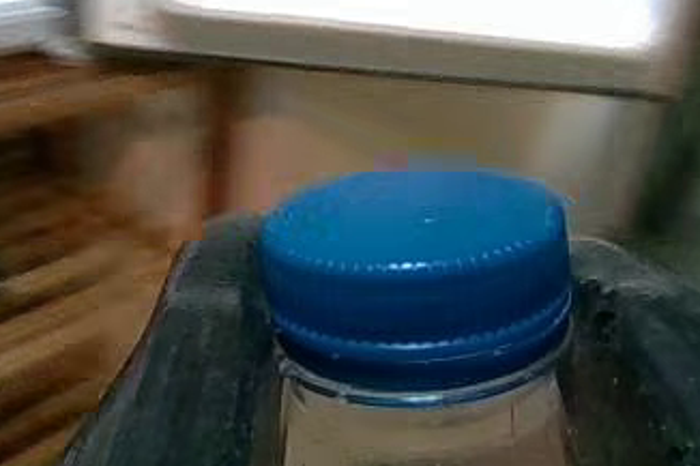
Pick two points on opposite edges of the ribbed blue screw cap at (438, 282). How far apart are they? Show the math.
True span: about 2.6 cm
Edge pixels: (265, 282), (570, 282)
Span in pixels = 570 - 265 = 305 px
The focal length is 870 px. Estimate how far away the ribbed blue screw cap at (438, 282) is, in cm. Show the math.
Depth = focal length * true span / span in pixels = 870 * 2.6 / 305 = 7.4 cm
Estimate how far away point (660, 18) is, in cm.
53.8
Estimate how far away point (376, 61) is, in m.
0.529
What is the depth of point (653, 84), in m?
0.547
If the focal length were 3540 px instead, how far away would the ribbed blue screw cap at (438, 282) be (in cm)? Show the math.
Depth = focal length * true span / span in pixels = 3540 * 2.6 / 305 = 30.2 cm
